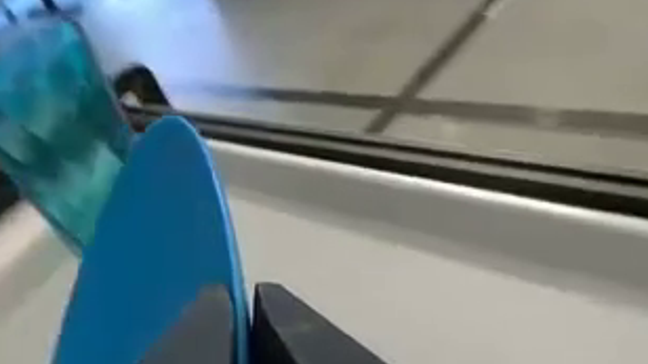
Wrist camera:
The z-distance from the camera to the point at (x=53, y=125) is 38.0 cm.
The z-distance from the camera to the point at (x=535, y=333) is 32.5 cm.
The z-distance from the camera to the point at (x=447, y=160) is 41.6 cm.
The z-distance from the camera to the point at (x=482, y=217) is 37.2 cm.
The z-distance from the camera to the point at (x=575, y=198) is 36.6 cm.
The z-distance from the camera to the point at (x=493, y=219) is 36.8 cm.
